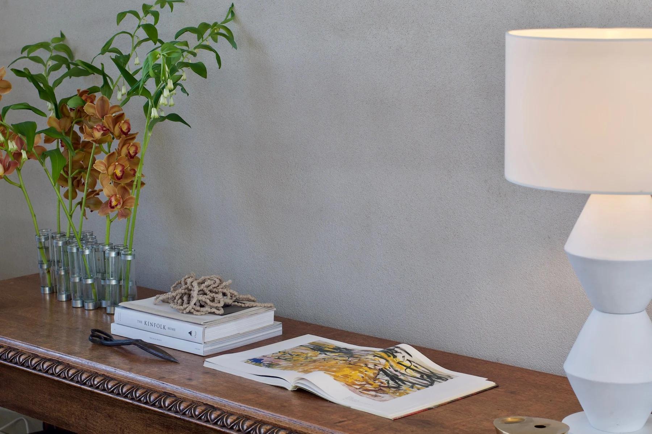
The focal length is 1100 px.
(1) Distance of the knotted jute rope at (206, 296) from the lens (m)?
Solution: That's 2.13 metres.
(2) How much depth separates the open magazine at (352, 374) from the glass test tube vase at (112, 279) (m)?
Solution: It's 0.44 metres farther away.
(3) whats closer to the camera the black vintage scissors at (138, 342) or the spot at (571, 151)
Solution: The spot at (571, 151) is closest.
